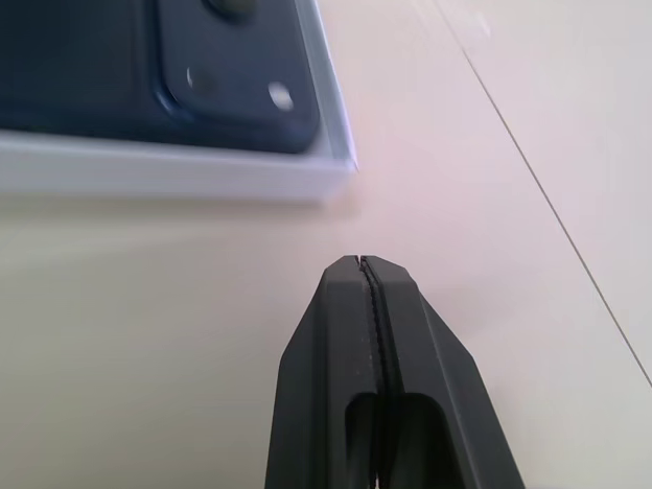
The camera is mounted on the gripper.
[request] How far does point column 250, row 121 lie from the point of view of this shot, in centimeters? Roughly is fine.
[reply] 11 cm
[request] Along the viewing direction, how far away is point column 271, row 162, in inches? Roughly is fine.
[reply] 4 in
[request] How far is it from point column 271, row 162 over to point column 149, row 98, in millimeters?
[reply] 33 mm
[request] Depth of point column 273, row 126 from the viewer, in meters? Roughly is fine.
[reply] 0.11 m
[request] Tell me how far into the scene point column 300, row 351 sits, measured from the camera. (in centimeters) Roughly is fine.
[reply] 7 cm
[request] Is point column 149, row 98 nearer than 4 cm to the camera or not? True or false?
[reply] false
